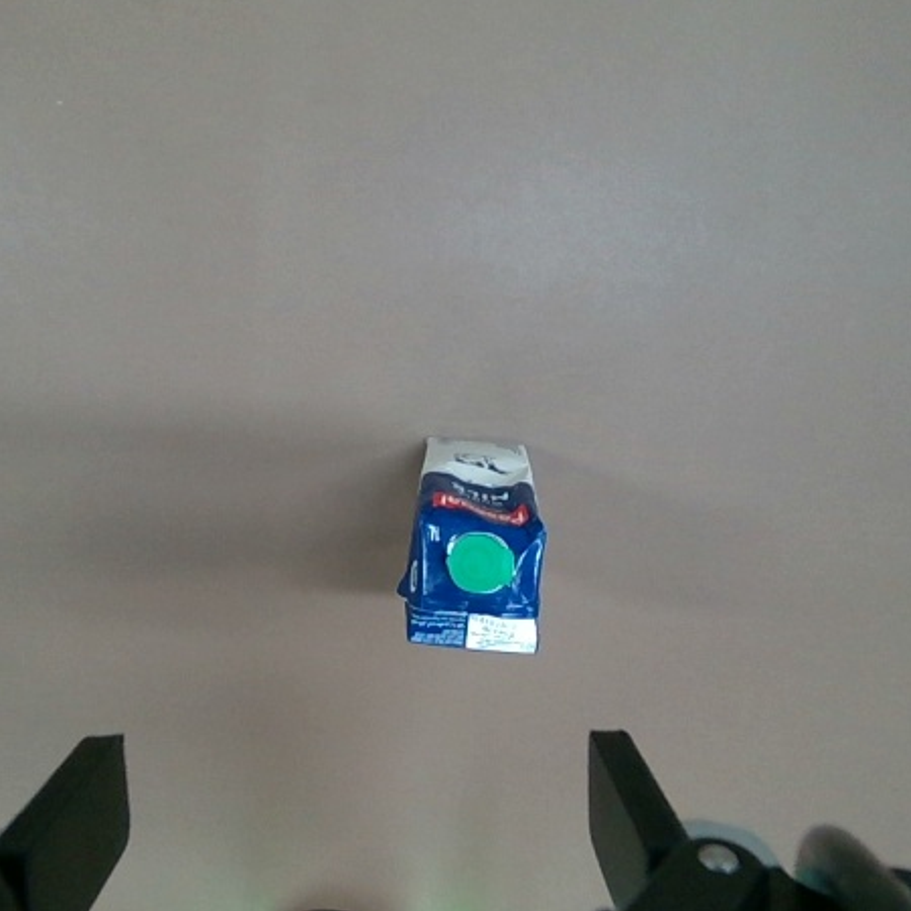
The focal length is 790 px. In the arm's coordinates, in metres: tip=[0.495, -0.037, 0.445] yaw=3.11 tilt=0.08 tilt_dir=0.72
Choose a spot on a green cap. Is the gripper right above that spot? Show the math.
Green cap: pixel (478, 559)
Spot straight below the gripper: (424, 438)
Offset right in the picture ≈ 0.034 m
Offset up in the picture ≈ -0.035 m
Picture right, in the arm's axes = (cos(yaw), sin(yaw)) = (cos(3.11), sin(3.11)) = (-1.000, 0.032)
Picture up, in the arm's axes = (-sin(yaw), cos(yaw)) = (-0.032, -1.000)
Move = offset right * picture right + offset up * picture up = 0.034 * (-1.000, 0.032) + (-0.035) * (-0.032, -1.000) = (-0.033, 0.036) m
Target = tip + move = (0.495, -0.037) + (-0.033, 0.036) = (0.462, -0.001) m
Distance to move = sqrt((-0.033)^2 + 0.036^2) = 0.049 m
Lined up (within 0.02 m)? 0.049 >= 0.02, so no
